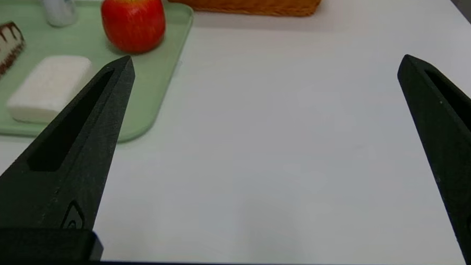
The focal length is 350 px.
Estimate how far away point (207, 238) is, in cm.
25.7
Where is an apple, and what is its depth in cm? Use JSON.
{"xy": [132, 9], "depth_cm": 39.5}
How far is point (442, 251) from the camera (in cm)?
24.7
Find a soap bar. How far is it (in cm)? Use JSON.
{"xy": [61, 74], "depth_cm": 36.3}
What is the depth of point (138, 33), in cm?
40.8
